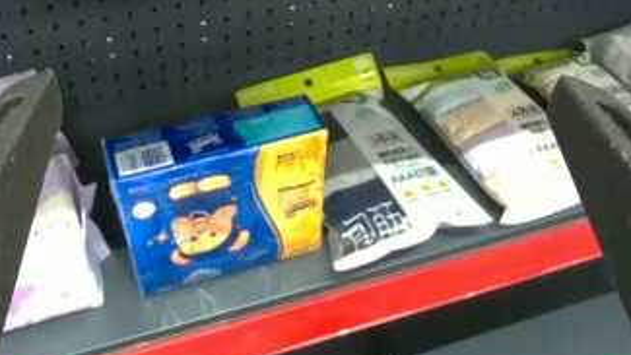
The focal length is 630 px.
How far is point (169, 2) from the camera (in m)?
0.633
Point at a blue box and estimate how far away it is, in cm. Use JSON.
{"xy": [216, 194], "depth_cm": 46.8}
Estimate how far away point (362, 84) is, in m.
0.682
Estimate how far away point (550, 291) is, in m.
0.964
